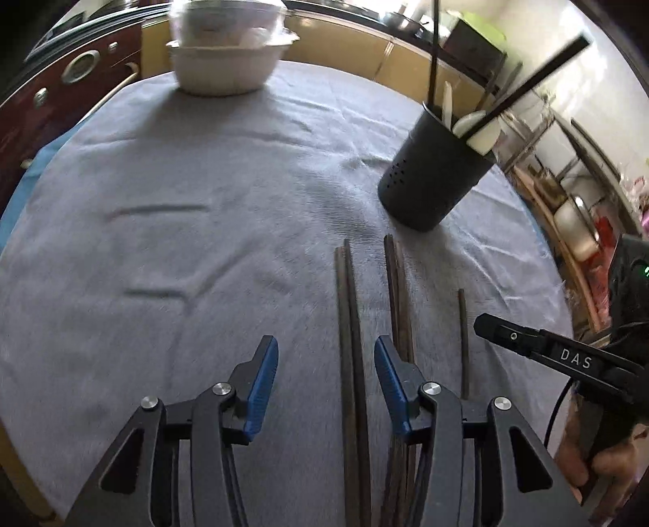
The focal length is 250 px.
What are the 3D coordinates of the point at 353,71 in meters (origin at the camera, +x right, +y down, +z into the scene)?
(0.125, -0.884, 0.789)

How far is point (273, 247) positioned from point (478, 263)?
21.4 cm

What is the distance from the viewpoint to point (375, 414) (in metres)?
0.137

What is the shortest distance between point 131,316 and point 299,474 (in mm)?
136

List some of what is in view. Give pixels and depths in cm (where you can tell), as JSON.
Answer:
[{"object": "clear lid", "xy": [220, 22]}, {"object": "grey cloth", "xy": [183, 203], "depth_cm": 16.3}, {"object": "black utensil holder", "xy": [434, 178], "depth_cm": 17.3}, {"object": "dark red appliance", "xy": [60, 88]}]

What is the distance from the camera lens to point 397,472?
0.119 m

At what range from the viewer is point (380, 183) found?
0.750 ft

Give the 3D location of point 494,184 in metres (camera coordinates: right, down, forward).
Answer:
(0.327, -0.180, 0.371)

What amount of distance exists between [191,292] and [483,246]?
301mm

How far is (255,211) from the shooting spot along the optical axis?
17.8 cm

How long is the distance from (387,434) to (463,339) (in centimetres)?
10.4

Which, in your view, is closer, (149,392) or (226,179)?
(149,392)

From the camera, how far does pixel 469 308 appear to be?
201mm

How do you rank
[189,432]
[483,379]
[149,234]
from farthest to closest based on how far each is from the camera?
[483,379]
[149,234]
[189,432]

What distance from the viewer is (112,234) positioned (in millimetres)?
133

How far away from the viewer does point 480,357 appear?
180 mm

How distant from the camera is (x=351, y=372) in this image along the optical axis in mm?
145

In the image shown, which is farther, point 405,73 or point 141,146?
point 405,73
